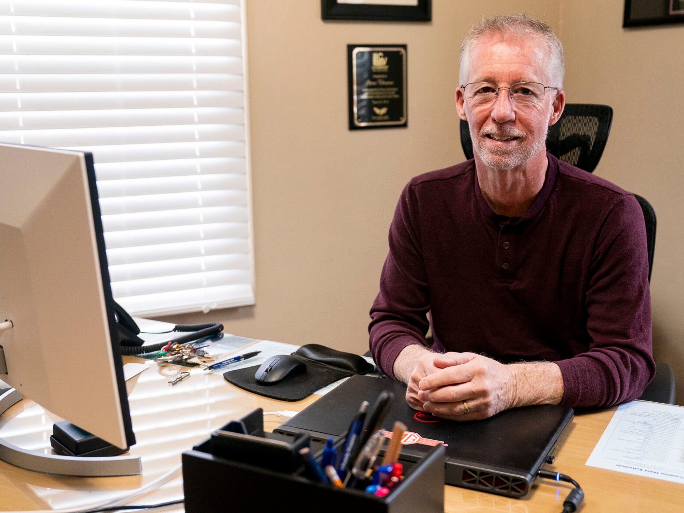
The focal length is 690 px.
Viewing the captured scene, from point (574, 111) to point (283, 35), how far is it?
1109mm

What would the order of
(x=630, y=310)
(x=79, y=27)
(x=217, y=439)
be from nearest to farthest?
(x=217, y=439) → (x=630, y=310) → (x=79, y=27)

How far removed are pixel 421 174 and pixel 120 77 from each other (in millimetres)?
1014

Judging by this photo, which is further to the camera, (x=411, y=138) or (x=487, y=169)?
(x=411, y=138)

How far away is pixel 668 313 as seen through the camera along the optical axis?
7.92ft

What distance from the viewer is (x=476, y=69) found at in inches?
59.5

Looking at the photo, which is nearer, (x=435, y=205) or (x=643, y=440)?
(x=643, y=440)

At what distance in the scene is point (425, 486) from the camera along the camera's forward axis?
744 millimetres

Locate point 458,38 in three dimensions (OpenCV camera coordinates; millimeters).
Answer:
(448, -842, 2664)

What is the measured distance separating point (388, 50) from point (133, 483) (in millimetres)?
1949

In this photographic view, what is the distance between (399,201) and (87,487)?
1001mm

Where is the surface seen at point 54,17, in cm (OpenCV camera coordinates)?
(-87, -72, 210)

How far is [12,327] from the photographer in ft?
3.32

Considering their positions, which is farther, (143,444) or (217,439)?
(143,444)

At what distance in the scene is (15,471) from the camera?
1061 millimetres

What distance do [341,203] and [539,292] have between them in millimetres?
1206

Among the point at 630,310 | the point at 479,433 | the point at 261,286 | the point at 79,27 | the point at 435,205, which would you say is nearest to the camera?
the point at 479,433

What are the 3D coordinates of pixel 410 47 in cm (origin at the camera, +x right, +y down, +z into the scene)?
(26, -78, 259)

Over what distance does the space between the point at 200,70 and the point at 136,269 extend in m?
0.70

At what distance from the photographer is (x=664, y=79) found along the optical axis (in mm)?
2346

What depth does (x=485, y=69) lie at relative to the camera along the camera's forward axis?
149cm

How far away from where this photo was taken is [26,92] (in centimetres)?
211

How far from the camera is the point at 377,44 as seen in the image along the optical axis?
2532mm
